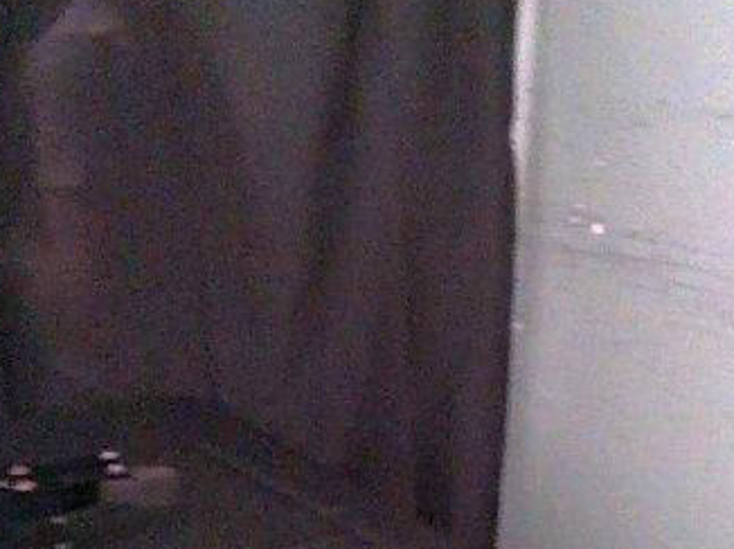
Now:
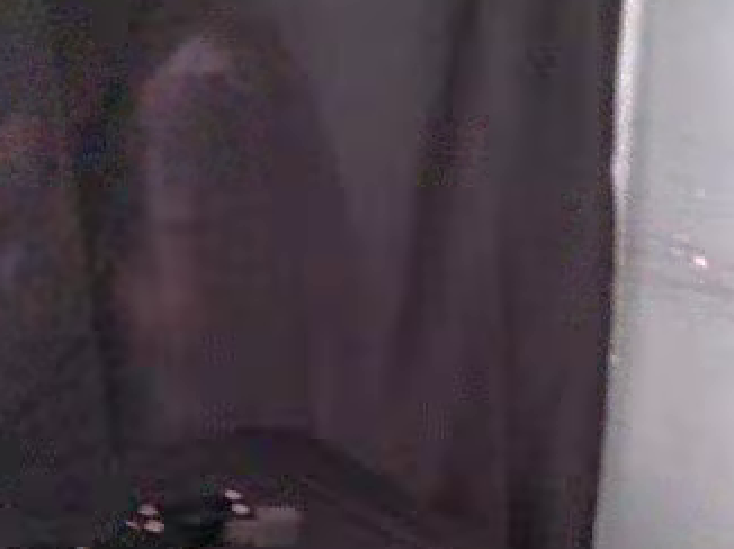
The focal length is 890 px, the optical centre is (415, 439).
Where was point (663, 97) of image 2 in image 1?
[559, 67]
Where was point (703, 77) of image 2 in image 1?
[597, 47]
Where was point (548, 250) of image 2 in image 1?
[449, 218]
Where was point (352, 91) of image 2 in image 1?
[249, 53]
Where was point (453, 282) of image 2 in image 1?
[356, 249]
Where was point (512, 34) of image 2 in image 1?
[410, 0]
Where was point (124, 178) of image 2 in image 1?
[12, 138]
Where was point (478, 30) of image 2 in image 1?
out of view
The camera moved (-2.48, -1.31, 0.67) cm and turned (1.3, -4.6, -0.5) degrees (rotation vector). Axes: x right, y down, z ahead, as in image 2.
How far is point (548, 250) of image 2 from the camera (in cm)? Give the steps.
Same point in image 1: (449, 218)
Lens distortion: small
With the camera's turn undone = (449, 218) rotated by (-1.3, 4.6, 0.5) degrees = (522, 239)
Shift in x = 522 - 548 = -26 px
Pixels from centre = 522 - 415 = 107 px
Depth = (focal length * move right - pixels from centre * move ahead) / shift = (890 * (-2.48) - 107 * 0.67) / (-26) = (-2207.2 - 71.69) / (-26) = -2278.89 / (-26) = 87.6 cm
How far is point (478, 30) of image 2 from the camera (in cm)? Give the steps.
Same point in image 1: out of view, so can't triangulate
Depth ≈ 80.2 cm
